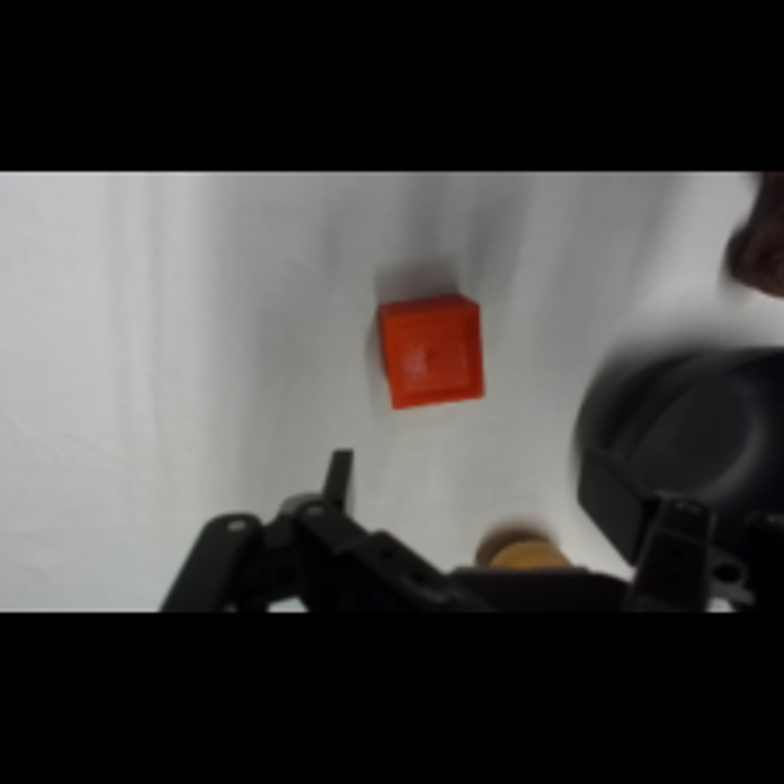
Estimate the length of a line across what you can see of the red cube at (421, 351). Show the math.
True span ~ 5.8 cm
Edges: (382, 356), (482, 344)
Apparent span = sqrt((482 - 382)**2 + (356 - 344)**2) = 101 px
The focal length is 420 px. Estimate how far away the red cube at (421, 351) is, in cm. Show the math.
Depth = focal length * true span / apparent span = 420 * 5.8 / 101 = 24.1 cm
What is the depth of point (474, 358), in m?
0.243
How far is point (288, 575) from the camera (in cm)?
10.2
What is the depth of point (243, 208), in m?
0.259
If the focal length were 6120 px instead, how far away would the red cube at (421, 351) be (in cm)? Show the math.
Depth = focal length * true span / apparent span = 6120 * 5.8 / 101 = 351.4 cm
